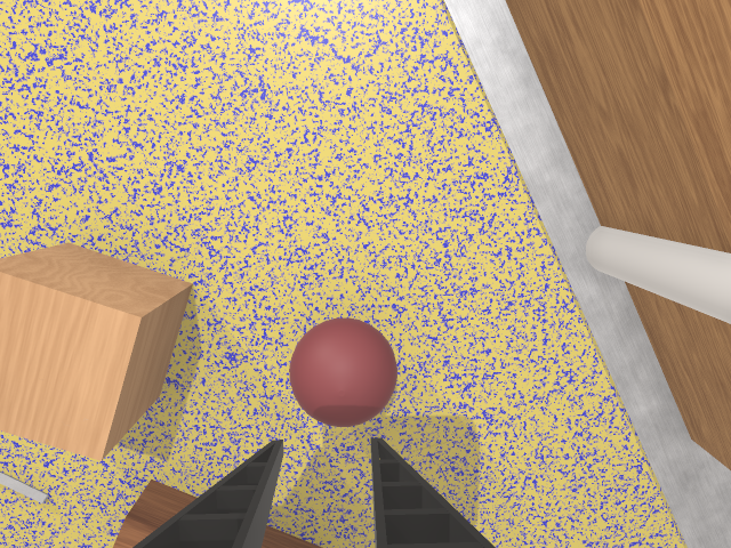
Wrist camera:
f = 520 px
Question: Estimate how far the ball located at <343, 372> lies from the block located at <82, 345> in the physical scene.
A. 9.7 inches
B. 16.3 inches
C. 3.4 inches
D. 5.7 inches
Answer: C.

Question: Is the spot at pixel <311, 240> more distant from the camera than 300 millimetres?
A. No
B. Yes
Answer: A.

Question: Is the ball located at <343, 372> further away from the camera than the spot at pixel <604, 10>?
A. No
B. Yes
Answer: A.

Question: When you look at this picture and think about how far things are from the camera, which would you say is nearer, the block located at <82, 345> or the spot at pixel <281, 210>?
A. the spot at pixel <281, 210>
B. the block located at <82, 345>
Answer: B.

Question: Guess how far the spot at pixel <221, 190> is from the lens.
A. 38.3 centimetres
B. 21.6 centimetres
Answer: B.

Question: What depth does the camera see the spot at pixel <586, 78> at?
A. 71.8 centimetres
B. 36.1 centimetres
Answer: A.

